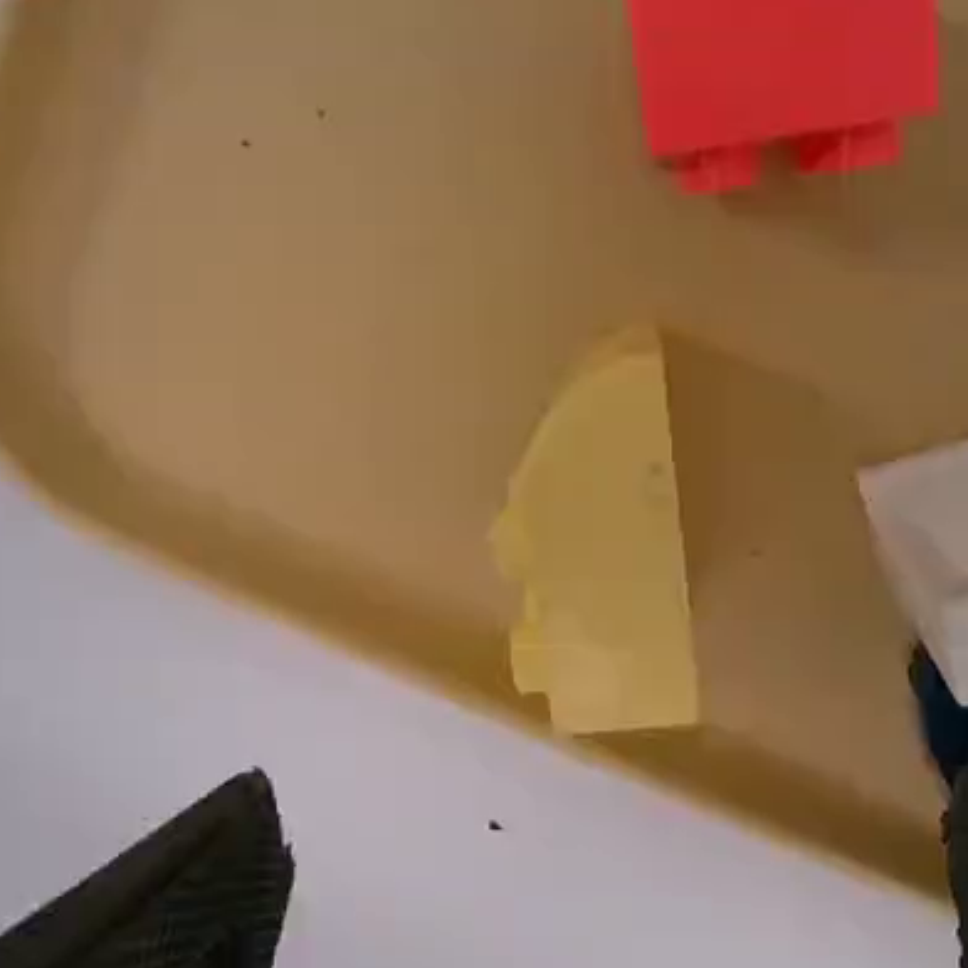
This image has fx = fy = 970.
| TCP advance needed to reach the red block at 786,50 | 0.045 metres |
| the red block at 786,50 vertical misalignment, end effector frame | Up 0.068 metres |
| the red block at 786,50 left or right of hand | Right |
